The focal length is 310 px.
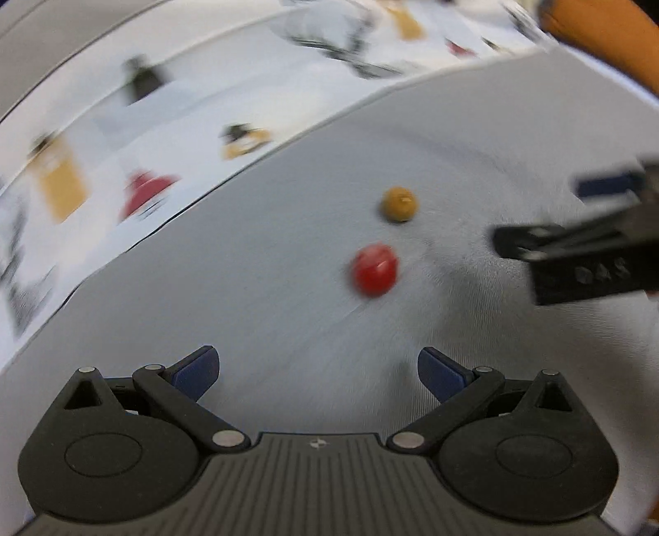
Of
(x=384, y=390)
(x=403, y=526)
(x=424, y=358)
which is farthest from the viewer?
(x=384, y=390)

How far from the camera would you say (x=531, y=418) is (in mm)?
58

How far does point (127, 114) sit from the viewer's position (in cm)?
29.9

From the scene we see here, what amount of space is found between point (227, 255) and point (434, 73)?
0.424m

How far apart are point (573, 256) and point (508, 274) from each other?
0.309 ft

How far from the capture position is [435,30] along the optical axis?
432mm

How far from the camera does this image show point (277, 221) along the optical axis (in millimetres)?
256

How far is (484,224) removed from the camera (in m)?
0.208

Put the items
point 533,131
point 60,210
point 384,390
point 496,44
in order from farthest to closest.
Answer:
point 496,44 > point 60,210 > point 533,131 > point 384,390

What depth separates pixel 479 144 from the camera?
0.872 feet

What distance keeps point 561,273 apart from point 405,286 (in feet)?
0.351

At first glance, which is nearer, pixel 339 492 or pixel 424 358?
pixel 339 492

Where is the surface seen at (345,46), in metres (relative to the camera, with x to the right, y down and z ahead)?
(0.039, -0.362, 0.388)

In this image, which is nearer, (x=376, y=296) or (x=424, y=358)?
(x=424, y=358)

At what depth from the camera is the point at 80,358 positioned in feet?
0.704

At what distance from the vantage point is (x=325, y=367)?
6.94 inches

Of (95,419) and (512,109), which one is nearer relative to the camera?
(95,419)

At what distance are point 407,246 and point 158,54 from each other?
1.289ft

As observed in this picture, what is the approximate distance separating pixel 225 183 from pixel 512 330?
0.299 m

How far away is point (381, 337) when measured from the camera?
0.590 ft

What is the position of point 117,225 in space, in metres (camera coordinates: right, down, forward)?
(-0.246, -0.059, 0.309)

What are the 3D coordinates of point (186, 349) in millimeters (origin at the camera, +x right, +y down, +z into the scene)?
(-97, 54, 202)

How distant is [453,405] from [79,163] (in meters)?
0.453
